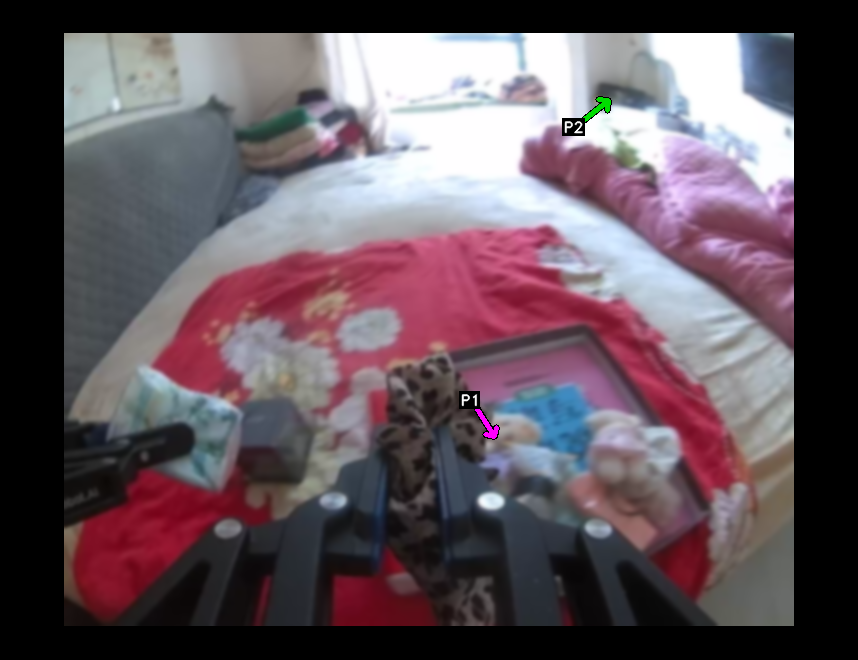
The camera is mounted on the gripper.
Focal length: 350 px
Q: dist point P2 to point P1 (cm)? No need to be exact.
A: approx. 332 centimeters
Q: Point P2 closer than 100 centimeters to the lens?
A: no
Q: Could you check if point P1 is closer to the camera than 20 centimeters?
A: no
